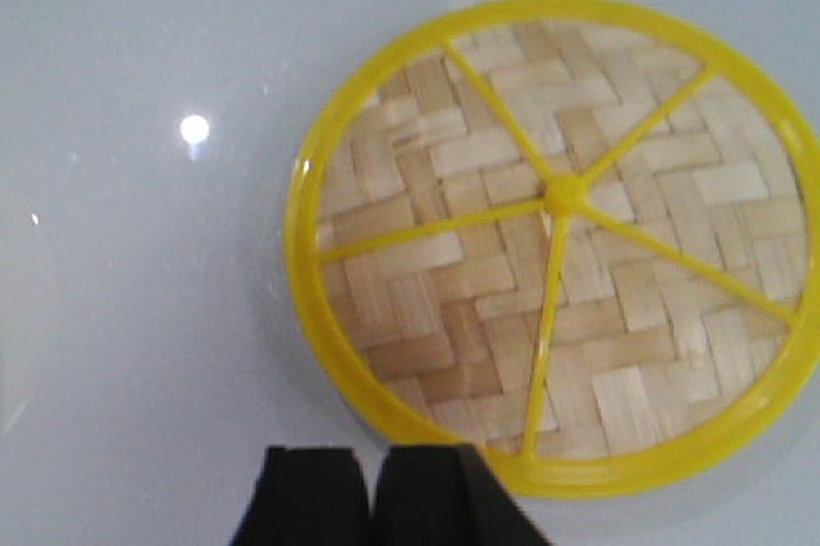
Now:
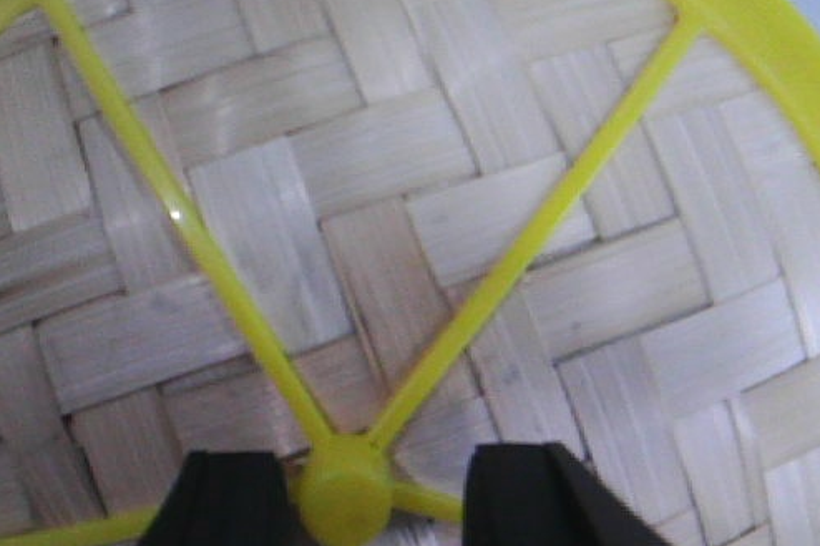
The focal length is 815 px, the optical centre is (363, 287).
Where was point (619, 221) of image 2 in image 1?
[681, 127]
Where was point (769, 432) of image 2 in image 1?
[754, 224]
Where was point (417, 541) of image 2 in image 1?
[590, 237]
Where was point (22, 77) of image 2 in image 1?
[430, 67]
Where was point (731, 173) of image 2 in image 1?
[730, 120]
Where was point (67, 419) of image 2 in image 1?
[439, 181]
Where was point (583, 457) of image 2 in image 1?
[666, 214]
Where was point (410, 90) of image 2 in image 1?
[592, 75]
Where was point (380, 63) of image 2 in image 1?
[580, 66]
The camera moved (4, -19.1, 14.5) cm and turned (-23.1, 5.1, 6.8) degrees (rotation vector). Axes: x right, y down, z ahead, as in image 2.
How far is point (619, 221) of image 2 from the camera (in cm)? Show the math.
Same point in image 1: (681, 127)
Lens distortion: small
Without the rotation = (681, 127) rotated by (23.1, -5.1, -6.8) degrees = (606, -296)
Parallax in y = -296 - 221 = -517 px
Pixels from centre = -296 - 287 = -583 px
Depth = (focal length × move down - pixels from centre × move ahead) / parallax = (815 × (-19.1) - (-583) × 14.5) / (-517) = (-15566.5 - (-8453.5)) / (-517) = -7113 / (-517) = 13.8 cm
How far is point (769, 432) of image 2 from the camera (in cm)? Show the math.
Same point in image 1: (754, 224)
Lens distortion: small
Without the rotation = (754, 224) rotated by (23.1, -5.1, -6.8) degrees = (681, -176)
Parallax in y = -176 - 432 = -608 px
Pixels from centre = -176 - 287 = -463 px
Depth = (focal length × move down - pixels from centre × move ahead) / parallax = (815 × (-19.1) - (-463) × 14.5) / (-608) = (-15566.5 - (-6713.5)) / (-608) = -8853 / (-608) = 14.6 cm
